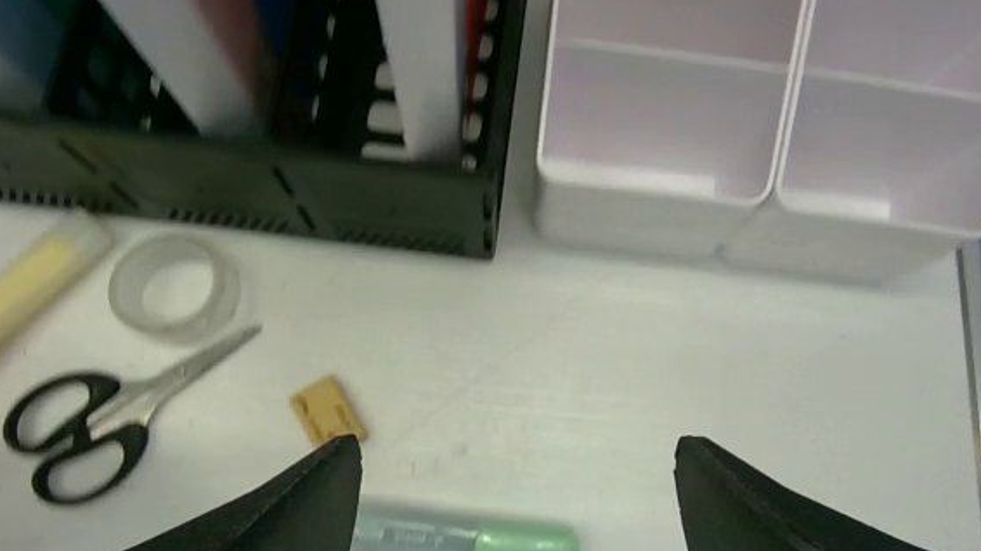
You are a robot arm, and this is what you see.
> Sweeping upward from the bottom border of the picture, would the yellow highlighter at (x=77, y=241) be reached before the green highlighter at (x=408, y=532)?
no
> Camera's-eye view: which sideways move, left or right, would carry the gripper clear of the yellow highlighter at (x=77, y=241)?
right
> Scanning the picture right to left like Arabic text, which would you reach first, the yellow highlighter at (x=77, y=241) or the green highlighter at (x=408, y=532)?
the green highlighter
> In an image editor, if I drag the green highlighter at (x=408, y=532) horizontally until it overlaps the gripper, which direction, left or right, do I drag?
right
